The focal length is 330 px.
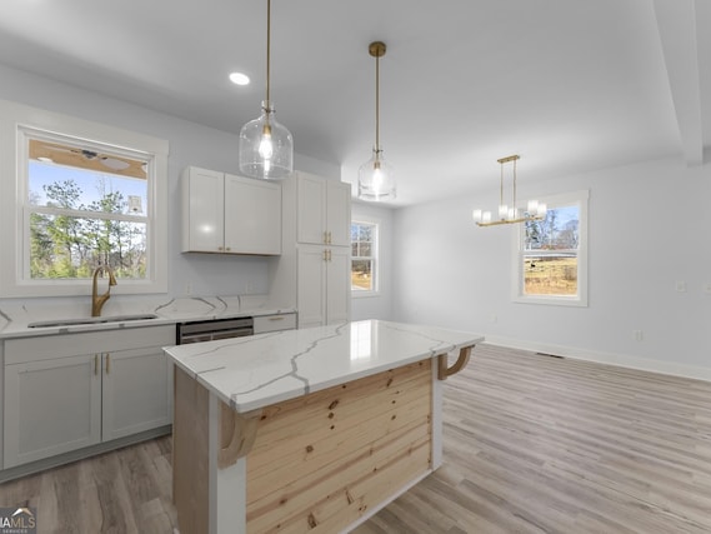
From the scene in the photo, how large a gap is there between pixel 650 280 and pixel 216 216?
5.11 meters

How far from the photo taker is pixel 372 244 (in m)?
6.94

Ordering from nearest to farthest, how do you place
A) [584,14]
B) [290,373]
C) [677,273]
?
1. [290,373]
2. [584,14]
3. [677,273]

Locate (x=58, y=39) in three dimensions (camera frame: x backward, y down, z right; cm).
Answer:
(-208, -141, -184)

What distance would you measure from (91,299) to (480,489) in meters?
3.09

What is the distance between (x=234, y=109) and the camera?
2.93m

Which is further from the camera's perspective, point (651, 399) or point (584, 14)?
point (651, 399)

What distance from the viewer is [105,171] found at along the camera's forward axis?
285cm

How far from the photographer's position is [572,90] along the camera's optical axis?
8.48ft

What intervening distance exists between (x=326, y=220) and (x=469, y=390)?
2.32 m

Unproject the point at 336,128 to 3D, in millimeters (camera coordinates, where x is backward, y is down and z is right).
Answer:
(-3267, -1358, -182)

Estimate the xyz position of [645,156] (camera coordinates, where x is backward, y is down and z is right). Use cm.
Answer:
(-401, -133, 351)

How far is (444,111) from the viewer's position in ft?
9.69

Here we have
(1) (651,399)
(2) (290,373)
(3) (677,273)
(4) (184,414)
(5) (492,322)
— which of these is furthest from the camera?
(5) (492,322)

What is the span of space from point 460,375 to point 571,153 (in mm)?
2936

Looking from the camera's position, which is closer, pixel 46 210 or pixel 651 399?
pixel 46 210

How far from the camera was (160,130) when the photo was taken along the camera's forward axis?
9.88ft

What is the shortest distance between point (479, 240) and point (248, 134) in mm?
4851

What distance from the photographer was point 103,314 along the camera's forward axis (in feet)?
8.68

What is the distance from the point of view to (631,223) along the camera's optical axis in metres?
4.27

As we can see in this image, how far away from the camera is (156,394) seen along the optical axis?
2491 millimetres

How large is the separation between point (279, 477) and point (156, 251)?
2.38 m

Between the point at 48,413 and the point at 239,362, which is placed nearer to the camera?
the point at 239,362
